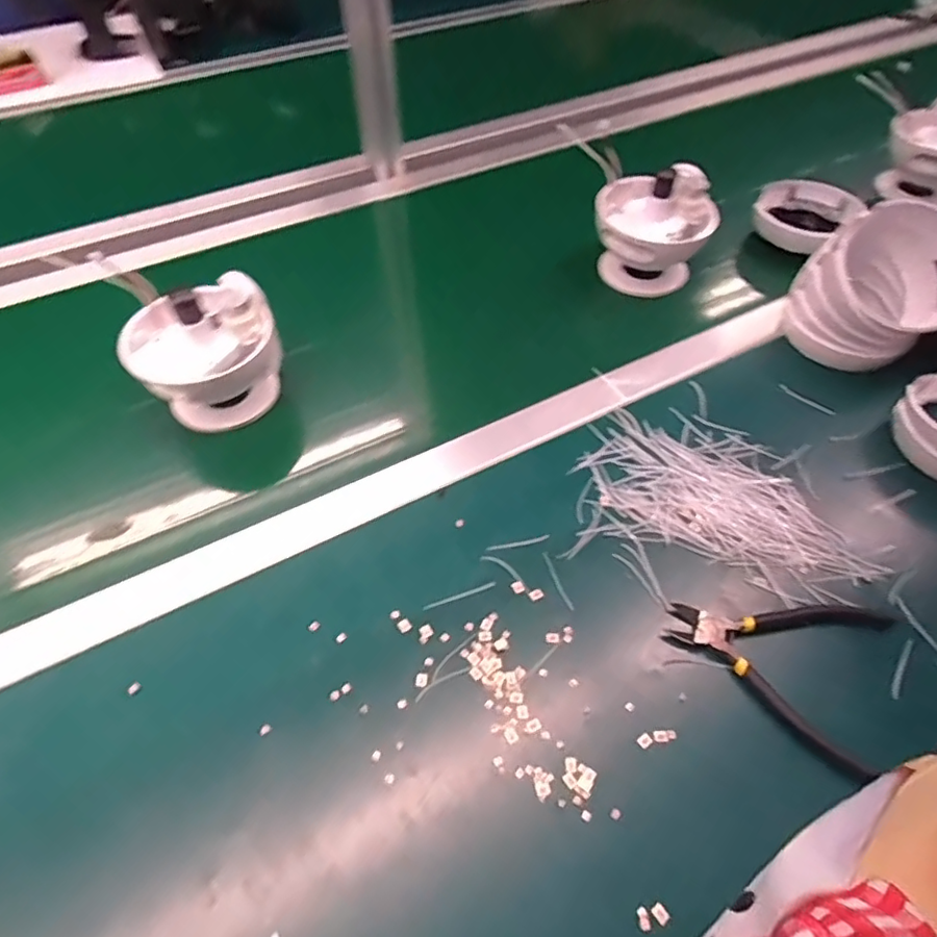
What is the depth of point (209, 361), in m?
0.476
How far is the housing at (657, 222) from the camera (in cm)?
63.6
